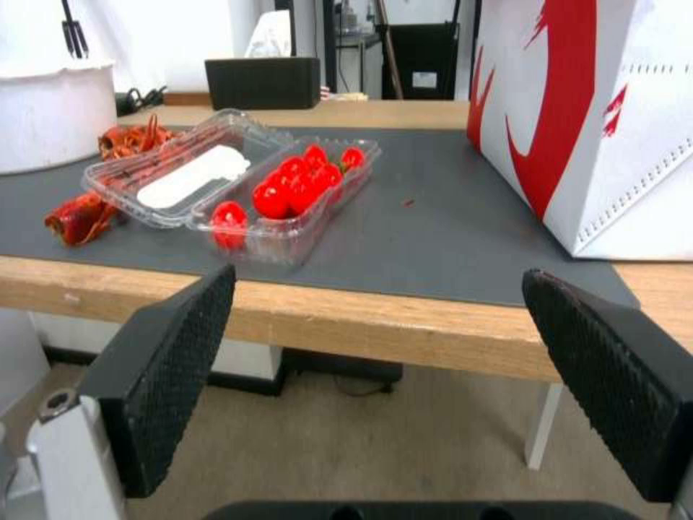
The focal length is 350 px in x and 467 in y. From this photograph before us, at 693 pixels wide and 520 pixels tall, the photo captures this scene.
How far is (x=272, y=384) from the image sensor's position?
47.41 inches

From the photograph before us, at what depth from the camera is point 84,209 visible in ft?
0.98

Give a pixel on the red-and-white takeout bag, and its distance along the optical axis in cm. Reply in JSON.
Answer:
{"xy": [593, 116], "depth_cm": 22.7}

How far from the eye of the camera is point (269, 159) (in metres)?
0.38

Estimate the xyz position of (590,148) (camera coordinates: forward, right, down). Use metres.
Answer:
(0.229, 0.160, -0.056)

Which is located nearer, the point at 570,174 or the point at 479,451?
the point at 570,174

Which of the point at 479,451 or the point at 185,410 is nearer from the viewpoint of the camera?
the point at 185,410

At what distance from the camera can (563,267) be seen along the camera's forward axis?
247mm

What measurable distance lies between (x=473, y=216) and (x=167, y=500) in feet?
3.43

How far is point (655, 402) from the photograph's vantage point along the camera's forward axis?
6.9 centimetres

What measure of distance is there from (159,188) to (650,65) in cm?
37.6

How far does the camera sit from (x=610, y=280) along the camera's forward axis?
23.3 centimetres

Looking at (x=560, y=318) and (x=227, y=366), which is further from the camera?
(x=227, y=366)

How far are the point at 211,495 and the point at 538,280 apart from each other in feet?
3.57

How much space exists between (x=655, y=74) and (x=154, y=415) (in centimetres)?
28.3

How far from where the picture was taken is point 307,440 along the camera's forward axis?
1.08 metres

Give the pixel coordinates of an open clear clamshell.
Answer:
[238, 181]

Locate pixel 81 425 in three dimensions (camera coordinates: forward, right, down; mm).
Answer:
(63, -49, 23)

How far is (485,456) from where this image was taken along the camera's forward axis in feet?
3.36
